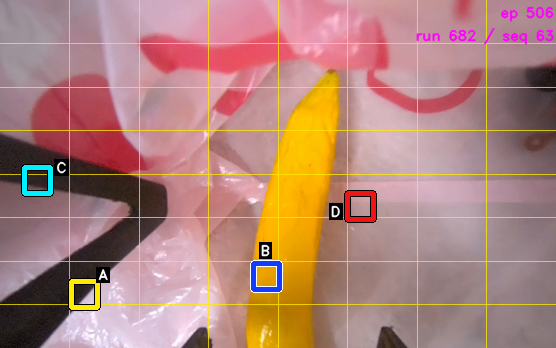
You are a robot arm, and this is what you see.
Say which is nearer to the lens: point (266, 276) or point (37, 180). point (37, 180)
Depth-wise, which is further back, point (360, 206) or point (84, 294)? point (360, 206)
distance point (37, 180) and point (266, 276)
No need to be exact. roughly 76 mm
